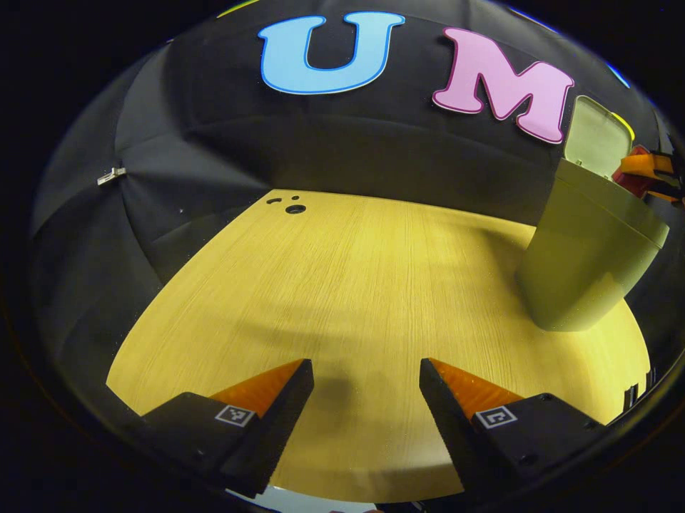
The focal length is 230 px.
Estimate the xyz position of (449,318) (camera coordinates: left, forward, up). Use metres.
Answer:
(-0.161, 0.305, -0.107)

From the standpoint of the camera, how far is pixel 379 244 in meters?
0.468

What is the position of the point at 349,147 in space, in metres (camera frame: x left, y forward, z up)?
(-0.013, 0.511, 0.310)

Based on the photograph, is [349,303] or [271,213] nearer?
[349,303]

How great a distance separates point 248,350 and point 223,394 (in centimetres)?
18.7

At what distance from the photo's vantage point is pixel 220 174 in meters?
0.581

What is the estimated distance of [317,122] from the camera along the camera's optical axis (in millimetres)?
467

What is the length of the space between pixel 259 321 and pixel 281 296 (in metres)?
0.060

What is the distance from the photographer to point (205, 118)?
444 millimetres

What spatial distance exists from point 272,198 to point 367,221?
12.50 inches

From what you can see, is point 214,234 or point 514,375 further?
point 214,234

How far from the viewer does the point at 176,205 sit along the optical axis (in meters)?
0.563

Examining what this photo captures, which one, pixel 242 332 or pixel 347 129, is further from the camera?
pixel 347 129

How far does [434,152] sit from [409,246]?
27.8cm

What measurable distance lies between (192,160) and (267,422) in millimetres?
737

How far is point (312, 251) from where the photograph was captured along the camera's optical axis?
0.440 metres

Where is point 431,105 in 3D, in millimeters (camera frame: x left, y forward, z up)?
(-186, 376, 386)

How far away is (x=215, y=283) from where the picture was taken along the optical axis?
1.160 ft

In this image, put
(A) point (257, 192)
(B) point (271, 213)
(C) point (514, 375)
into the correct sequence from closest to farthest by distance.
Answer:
(C) point (514, 375) < (B) point (271, 213) < (A) point (257, 192)

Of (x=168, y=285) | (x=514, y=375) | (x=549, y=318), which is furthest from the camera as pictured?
(x=168, y=285)

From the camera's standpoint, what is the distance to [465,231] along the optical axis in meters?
0.530

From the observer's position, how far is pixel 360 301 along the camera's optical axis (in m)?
0.336

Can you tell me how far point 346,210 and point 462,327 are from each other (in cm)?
43.1
